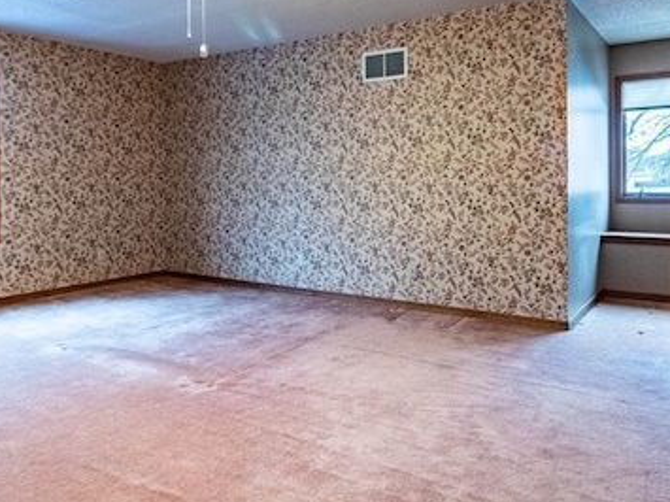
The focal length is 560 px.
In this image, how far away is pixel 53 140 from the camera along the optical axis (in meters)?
5.74

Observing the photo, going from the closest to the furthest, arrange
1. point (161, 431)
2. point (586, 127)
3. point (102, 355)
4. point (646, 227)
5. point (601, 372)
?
point (161, 431) < point (601, 372) < point (102, 355) < point (586, 127) < point (646, 227)

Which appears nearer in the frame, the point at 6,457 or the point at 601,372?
the point at 6,457

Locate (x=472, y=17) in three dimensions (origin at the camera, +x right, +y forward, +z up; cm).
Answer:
(114, 438, 192)

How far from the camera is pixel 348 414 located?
2.80 m

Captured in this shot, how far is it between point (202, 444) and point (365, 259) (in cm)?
295

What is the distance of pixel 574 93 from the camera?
423 centimetres

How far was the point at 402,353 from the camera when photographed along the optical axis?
3.70 metres

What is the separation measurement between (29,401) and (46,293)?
3010 mm

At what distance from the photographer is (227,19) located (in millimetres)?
4852

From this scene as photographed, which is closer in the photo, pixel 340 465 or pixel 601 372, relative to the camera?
pixel 340 465

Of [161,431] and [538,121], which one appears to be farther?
[538,121]

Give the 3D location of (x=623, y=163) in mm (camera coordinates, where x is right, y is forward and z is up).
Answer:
(2994, 5538, 908)

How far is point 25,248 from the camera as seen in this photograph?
565cm

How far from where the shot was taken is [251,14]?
15.3ft

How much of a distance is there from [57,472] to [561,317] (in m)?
3.34

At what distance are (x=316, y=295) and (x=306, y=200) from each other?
3.05ft

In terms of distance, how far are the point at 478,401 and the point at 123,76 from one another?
17.4 feet

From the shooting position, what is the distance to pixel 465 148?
14.9ft

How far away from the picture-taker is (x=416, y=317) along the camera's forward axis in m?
4.62

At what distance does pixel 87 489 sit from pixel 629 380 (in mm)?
2681

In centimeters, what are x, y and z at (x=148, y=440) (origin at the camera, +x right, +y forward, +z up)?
(-79, 262, -81)

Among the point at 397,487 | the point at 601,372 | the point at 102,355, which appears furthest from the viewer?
the point at 102,355
